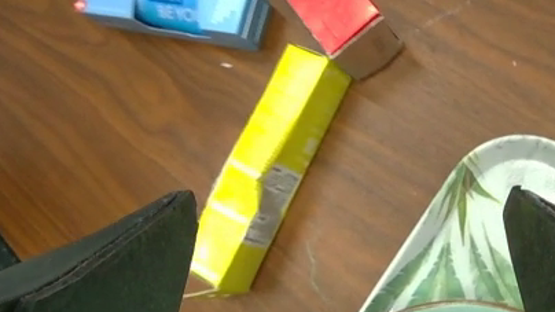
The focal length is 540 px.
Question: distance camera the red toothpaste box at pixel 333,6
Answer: 32.9 centimetres

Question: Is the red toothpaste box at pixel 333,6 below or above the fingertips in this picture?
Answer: above

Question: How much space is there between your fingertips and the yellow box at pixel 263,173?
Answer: 18.9 centimetres

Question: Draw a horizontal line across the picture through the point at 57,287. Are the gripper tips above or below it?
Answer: above

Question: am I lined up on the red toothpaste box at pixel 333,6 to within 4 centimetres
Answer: no

